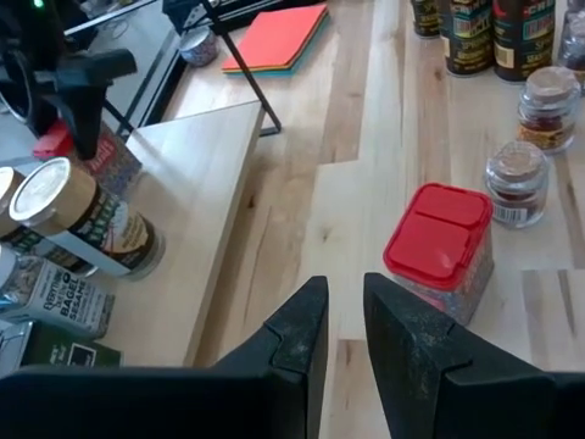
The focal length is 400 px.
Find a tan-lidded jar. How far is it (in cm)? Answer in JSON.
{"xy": [84, 218], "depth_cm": 29.6}
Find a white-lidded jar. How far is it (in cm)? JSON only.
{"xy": [18, 288], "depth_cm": 28.1}
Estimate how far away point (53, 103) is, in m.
0.34
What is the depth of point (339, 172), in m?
0.40
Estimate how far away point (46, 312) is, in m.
0.29
